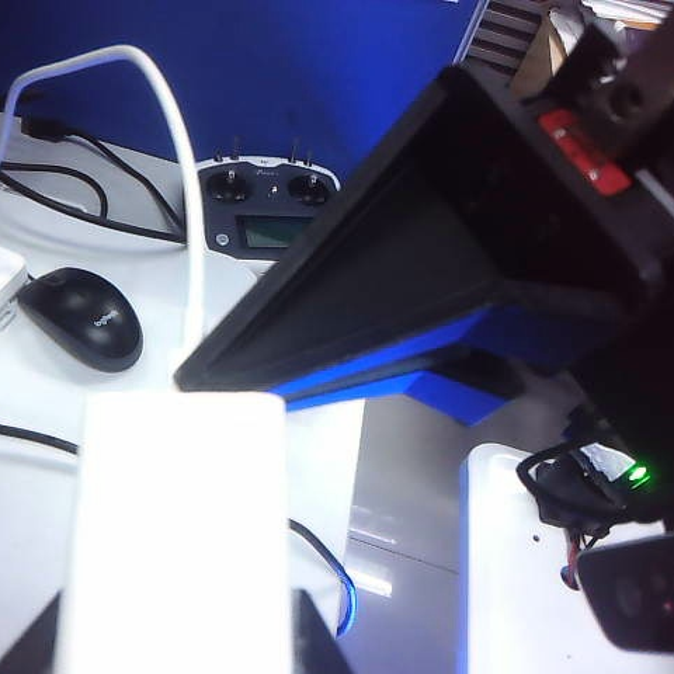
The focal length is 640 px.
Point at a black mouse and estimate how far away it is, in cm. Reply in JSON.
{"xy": [73, 305], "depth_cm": 47.6}
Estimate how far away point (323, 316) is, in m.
0.133
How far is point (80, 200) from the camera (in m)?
0.685
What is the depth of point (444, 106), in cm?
13.2
